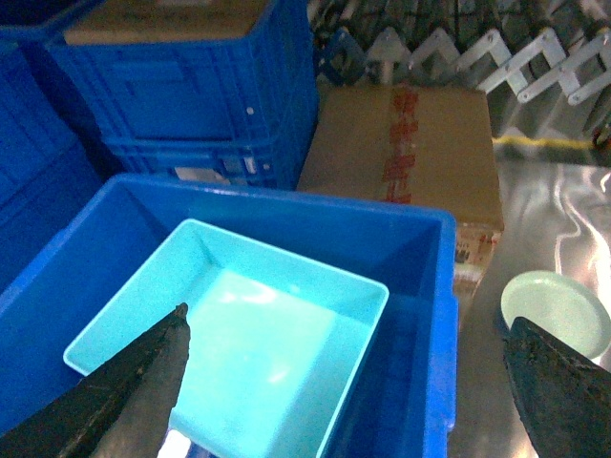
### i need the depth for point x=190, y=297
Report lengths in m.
0.594

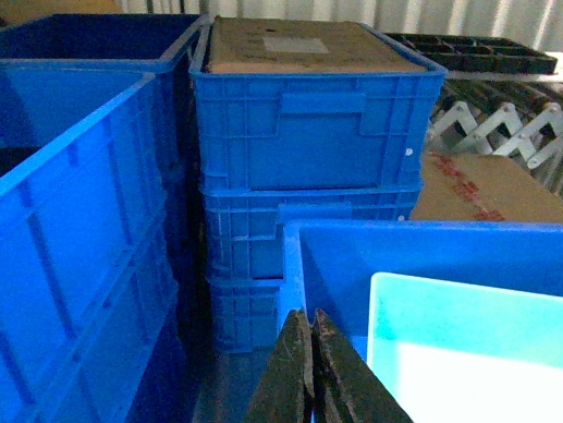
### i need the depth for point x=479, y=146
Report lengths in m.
1.105

